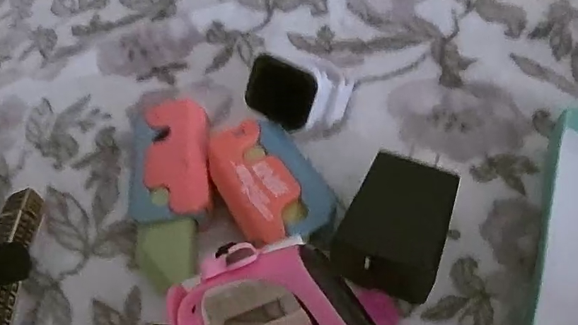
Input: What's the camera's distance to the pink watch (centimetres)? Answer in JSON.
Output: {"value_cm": 10.7}
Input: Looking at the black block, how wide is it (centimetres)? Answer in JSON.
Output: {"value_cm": 3.9}
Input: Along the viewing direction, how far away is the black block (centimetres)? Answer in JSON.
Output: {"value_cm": 15.9}
